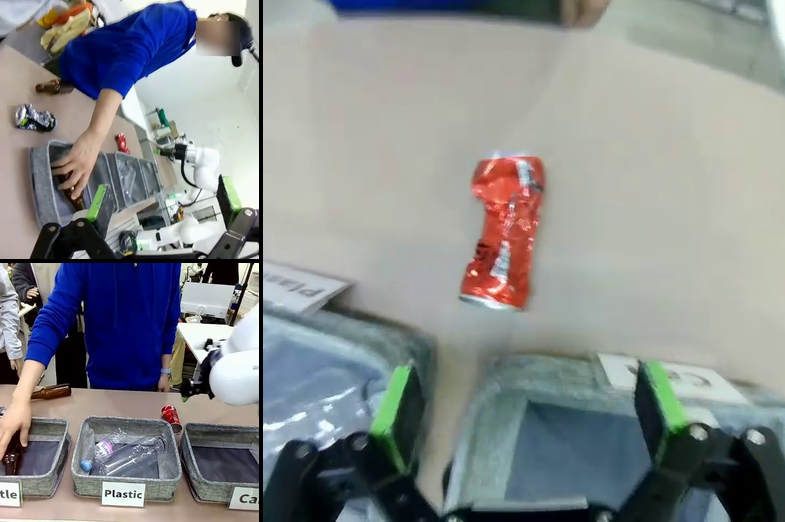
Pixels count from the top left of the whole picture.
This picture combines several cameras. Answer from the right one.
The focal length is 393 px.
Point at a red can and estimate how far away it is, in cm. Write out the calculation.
Location: (501, 235)
Edge pixels: (495, 308), (510, 157)
Size in pixels = √((510 - 495)² + (308 - 157)²) = 152 px
Physical size ≈ 11.5 cm
Depth = focal length · physical size / size in pixels = 393 · 11.5 / 152 = 29.7 cm
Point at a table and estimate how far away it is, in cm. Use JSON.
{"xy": [693, 217], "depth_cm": 33.2}
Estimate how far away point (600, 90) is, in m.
0.34
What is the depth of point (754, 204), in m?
0.33
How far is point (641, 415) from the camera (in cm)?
12.2
